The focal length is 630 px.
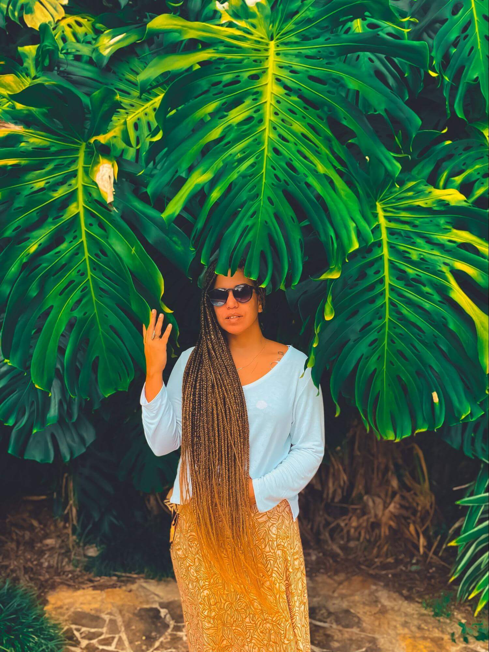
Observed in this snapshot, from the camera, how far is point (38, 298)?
1867mm

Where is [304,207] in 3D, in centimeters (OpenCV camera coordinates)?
(16, -31, 168)

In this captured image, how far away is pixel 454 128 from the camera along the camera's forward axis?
7.92 feet

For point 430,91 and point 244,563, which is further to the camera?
point 430,91

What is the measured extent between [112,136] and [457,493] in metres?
2.61

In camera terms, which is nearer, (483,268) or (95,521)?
(483,268)

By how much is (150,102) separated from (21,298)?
0.81m

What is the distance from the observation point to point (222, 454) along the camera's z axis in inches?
72.0

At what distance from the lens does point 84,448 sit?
2529mm

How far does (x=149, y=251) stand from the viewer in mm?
2398

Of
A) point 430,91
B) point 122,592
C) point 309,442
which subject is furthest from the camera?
point 122,592

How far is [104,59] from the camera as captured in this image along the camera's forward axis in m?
2.07

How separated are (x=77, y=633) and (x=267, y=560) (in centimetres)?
145

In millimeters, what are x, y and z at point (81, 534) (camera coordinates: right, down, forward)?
(-867, 1112, 3389)

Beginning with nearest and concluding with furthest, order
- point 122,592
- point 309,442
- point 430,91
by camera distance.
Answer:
point 309,442
point 430,91
point 122,592

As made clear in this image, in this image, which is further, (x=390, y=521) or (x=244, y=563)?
(x=390, y=521)

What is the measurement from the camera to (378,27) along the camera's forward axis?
6.95ft

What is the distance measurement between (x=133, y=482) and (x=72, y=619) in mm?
743

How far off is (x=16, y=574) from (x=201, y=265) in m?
2.11

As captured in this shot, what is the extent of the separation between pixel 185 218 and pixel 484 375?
3.90 ft

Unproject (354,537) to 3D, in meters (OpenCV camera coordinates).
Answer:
(0.60, 1.16, 3.47)

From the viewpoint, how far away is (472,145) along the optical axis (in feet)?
7.03

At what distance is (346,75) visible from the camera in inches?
64.7
